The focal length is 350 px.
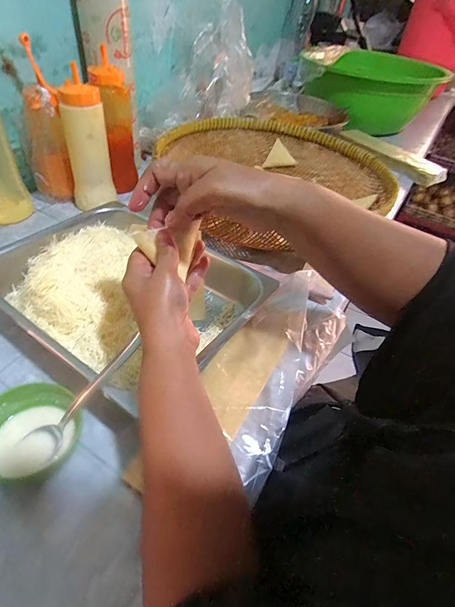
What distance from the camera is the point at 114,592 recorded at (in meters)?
0.25

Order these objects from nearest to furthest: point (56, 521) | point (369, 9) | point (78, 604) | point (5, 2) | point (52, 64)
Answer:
point (78, 604) → point (56, 521) → point (5, 2) → point (52, 64) → point (369, 9)

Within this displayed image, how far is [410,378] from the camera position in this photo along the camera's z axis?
37.8 centimetres

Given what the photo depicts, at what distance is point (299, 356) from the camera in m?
0.45

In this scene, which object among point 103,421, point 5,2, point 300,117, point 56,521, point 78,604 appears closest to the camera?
point 78,604

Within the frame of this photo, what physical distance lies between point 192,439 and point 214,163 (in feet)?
0.71

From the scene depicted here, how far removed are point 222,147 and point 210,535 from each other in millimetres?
755

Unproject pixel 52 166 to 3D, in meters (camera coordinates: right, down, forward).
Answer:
(-0.309, -0.238, 0.620)

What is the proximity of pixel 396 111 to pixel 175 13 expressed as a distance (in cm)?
68.6

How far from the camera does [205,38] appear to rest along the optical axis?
0.88m

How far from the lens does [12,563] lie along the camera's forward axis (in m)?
0.26

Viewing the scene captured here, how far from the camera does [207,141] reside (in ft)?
2.57

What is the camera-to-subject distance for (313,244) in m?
0.33

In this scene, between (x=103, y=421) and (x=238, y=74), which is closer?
(x=103, y=421)

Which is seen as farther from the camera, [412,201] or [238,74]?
[412,201]

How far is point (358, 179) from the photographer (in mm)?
752

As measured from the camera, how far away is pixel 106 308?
0.44 meters

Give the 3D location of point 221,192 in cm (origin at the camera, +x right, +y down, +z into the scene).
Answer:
(-0.5, -8.5, 27.8)

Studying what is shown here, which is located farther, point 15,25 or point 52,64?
point 52,64

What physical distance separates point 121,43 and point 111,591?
794mm

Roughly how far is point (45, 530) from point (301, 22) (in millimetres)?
1582

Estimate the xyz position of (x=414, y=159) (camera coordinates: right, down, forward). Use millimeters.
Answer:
(454, -348, 913)

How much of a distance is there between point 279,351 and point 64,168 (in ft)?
1.64
